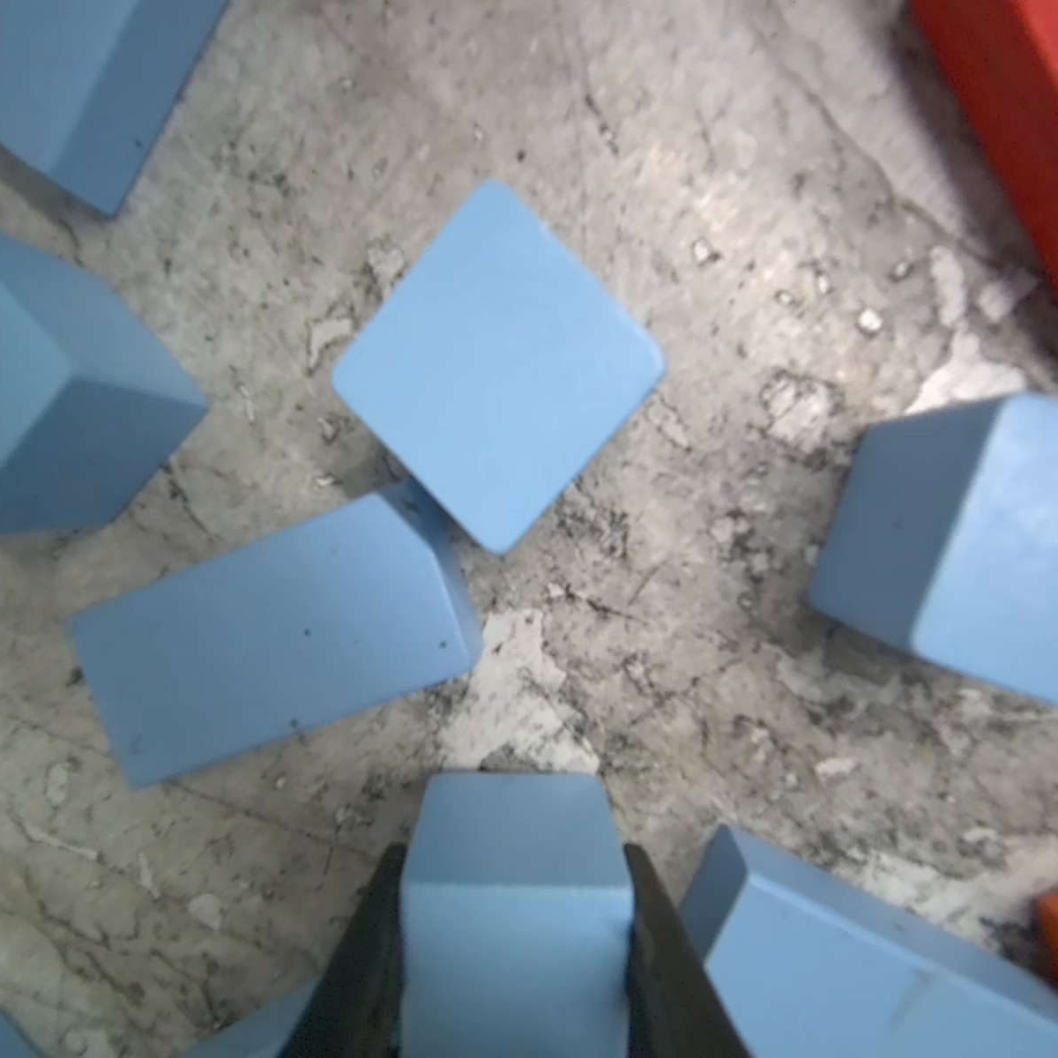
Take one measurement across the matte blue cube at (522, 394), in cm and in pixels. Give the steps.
Physical size ≈ 2.8 cm
Edges: (405, 277), (588, 460)
Size in the image = √((588 - 405)² + (460 - 277)²) = 259 px
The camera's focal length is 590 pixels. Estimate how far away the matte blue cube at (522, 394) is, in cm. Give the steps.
Depth = focal length · physical size / size in the image = 590 · 2.8 / 259 = 6.4 cm
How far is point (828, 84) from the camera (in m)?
0.086
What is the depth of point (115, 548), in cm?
10.1
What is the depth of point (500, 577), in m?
0.096
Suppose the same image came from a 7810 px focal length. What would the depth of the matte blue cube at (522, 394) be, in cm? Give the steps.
Depth = focal length · physical size / size in the image = 7810 · 2.8 / 259 = 84.4 cm
